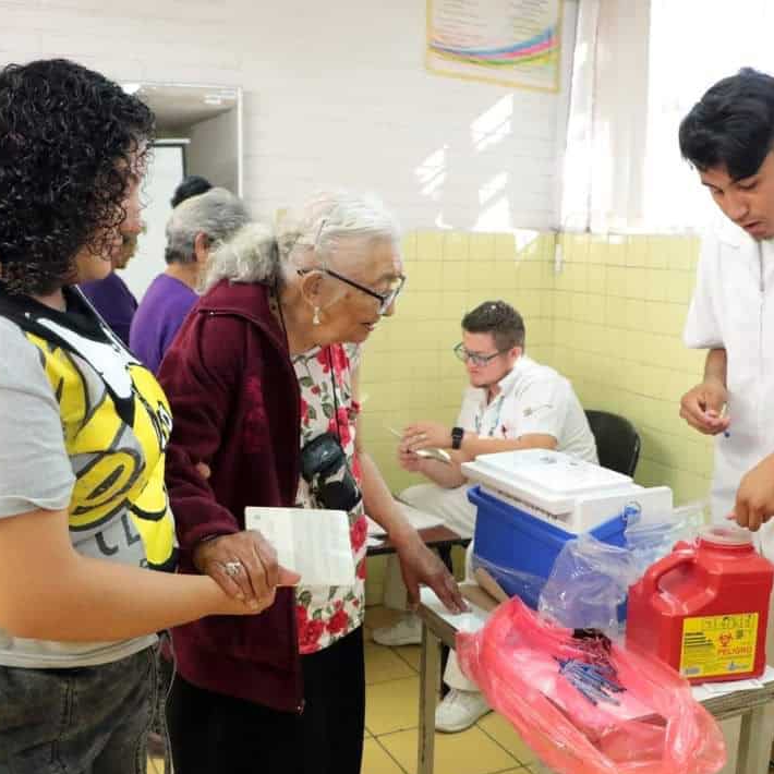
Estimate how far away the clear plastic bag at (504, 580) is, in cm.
179.9
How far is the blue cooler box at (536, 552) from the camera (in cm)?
178.9
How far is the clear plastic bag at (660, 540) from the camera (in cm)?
168.9
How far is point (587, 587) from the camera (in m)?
1.61
